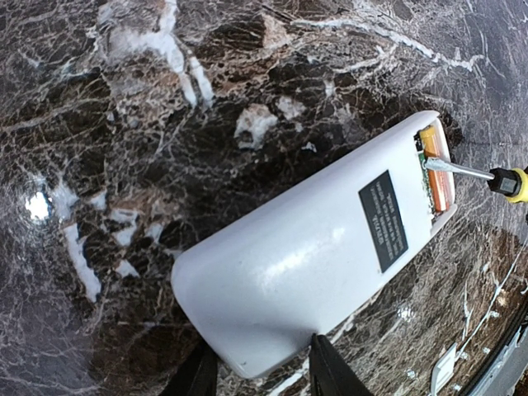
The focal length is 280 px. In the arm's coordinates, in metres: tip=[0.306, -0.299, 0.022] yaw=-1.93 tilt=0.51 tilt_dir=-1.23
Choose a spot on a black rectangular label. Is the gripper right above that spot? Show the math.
Black rectangular label: pixel (384, 221)
Going straight down, the gripper lands at: (264, 348)
Error right in the picture ≈ 0.043 m
Error up in the picture ≈ 0.044 m
Picture right, in the arm's axes = (cos(yaw), sin(yaw)) = (cos(-1.93), sin(-1.93)) = (-0.352, -0.936)
Picture up, in the arm's axes = (-sin(yaw), cos(yaw)) = (0.936, -0.352)
Move = error right × picture right + error up × picture up = 0.043 × (-0.352, -0.936) + 0.044 × (0.936, -0.352) = (0.026, -0.056) m
Target = tip + move = (0.306, -0.299) + (0.026, -0.056) = (0.332, -0.355) m
Length of the move = √(0.026² + (-0.056)²) = 0.062 m
Lined up (within 0.02 m)? 0.062 ≥ 0.02, so no
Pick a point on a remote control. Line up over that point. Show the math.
Remote control: pixel (313, 256)
Going straight down, the gripper lands at: (264, 348)
Error right in the picture ≈ 0.013 m
Error up in the picture ≈ 0.037 m
Picture right, in the arm's axes = (cos(yaw), sin(yaw)) = (cos(-1.93), sin(-1.93)) = (-0.352, -0.936)
Picture up, in the arm's axes = (-sin(yaw), cos(yaw)) = (0.936, -0.352)
Move = error right × picture right + error up × picture up = 0.013 × (-0.352, -0.936) + 0.037 × (0.936, -0.352) = (0.030, -0.025) m
Target = tip + move = (0.306, -0.299) + (0.030, -0.025) = (0.336, -0.324) m
Length of the move = √(0.030² + (-0.025)²) = 0.039 m
Lined up before moving (within 0.02 m)? 0.039 ≥ 0.02, so no
